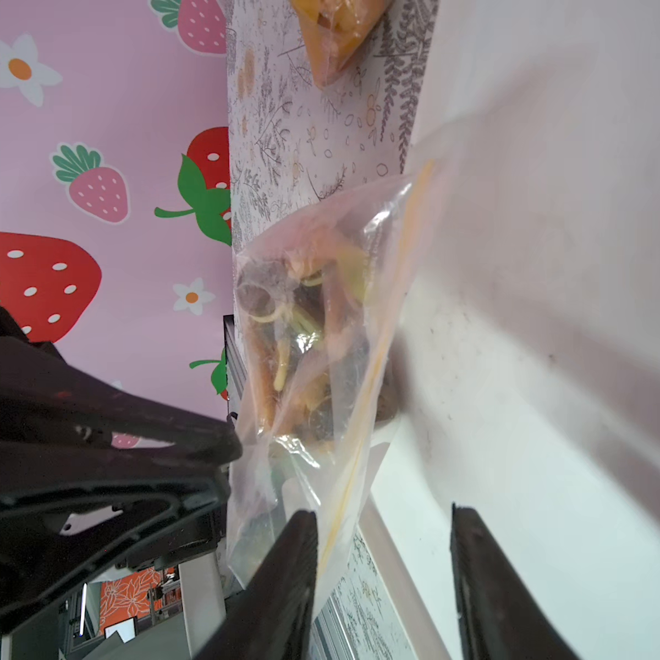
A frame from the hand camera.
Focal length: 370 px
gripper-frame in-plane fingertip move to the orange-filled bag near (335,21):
left: 0.022 metres, then up: 0.125 metres
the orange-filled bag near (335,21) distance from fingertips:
0.185 metres
